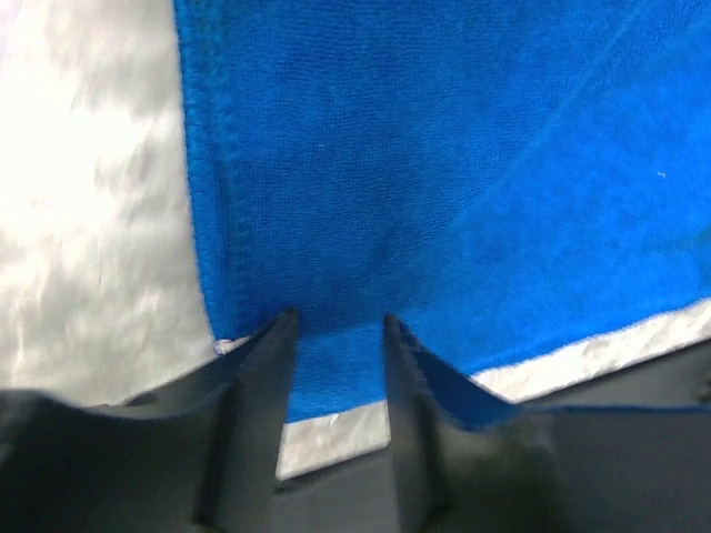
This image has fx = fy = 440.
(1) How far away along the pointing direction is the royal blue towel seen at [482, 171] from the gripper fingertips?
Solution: 3.2 cm.
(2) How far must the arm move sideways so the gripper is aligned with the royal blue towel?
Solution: 4.7 cm to the right.
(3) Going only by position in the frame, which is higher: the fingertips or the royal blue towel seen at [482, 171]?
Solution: The royal blue towel seen at [482, 171].
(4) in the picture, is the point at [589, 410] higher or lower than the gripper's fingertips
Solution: Lower.
